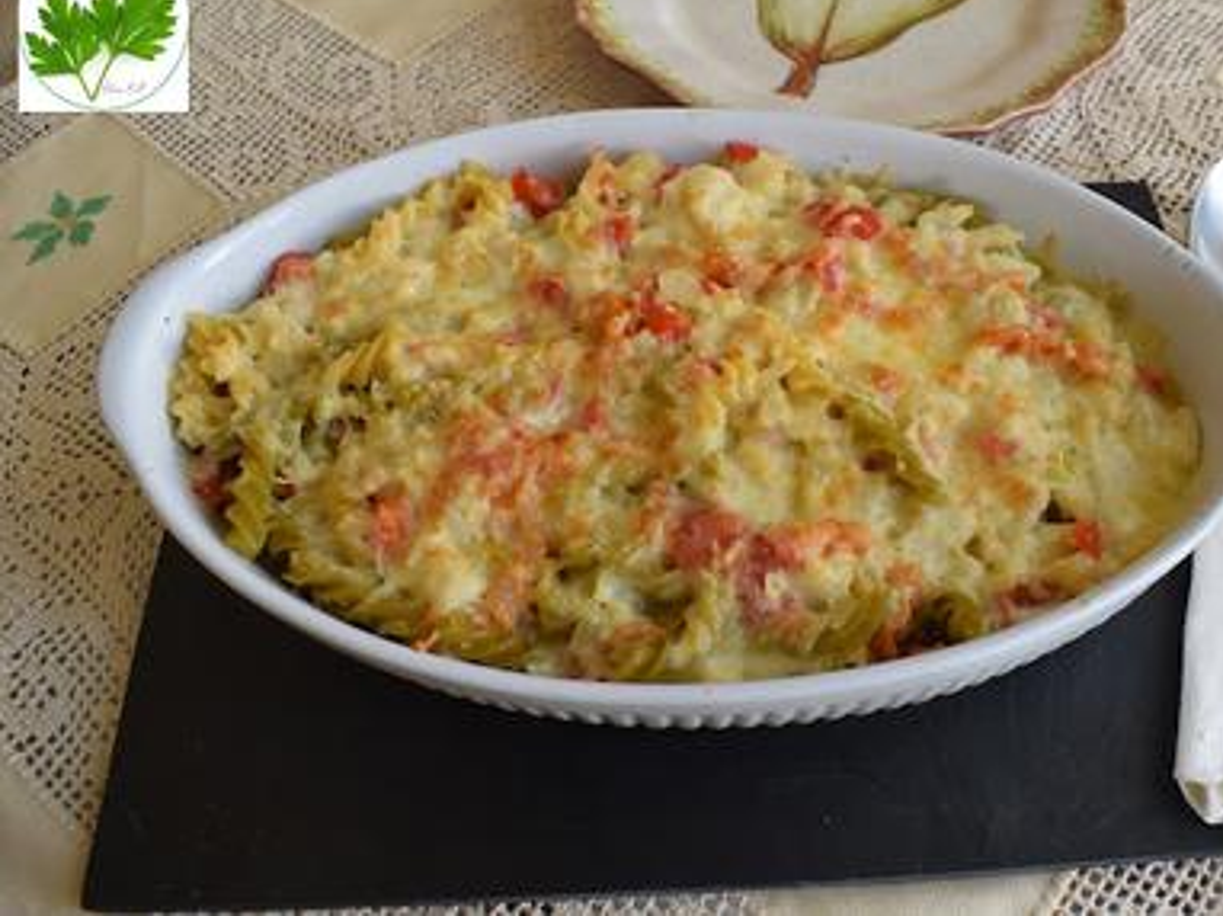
### Please estimate the real-world length of the baked pasta casserole, taking its longest visible dimension. Round it.
28cm

### depth from camera for the baked pasta casserole
Round it.
59cm

### How long would a straight line from the baked pasta casserole seen at (x=680, y=421) to the white oval baking dish seen at (x=1013, y=187) be? Round it.
14cm

